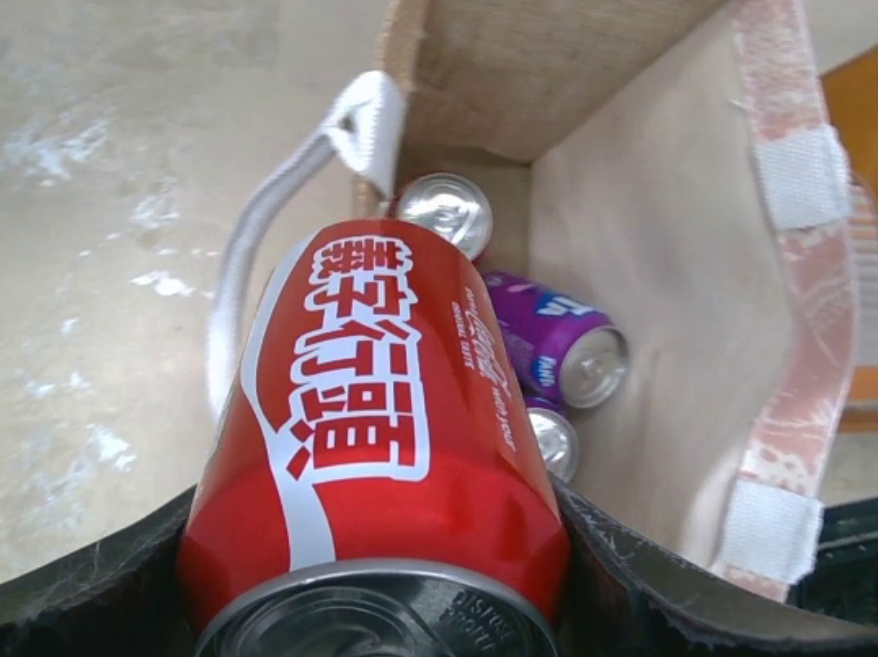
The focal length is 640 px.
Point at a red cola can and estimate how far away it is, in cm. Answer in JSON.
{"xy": [374, 558], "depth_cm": 8.2}
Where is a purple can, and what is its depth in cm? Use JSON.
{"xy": [567, 351], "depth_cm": 37.6}
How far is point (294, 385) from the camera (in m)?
0.10
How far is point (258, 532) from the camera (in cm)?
8.5
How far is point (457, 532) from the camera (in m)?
0.09
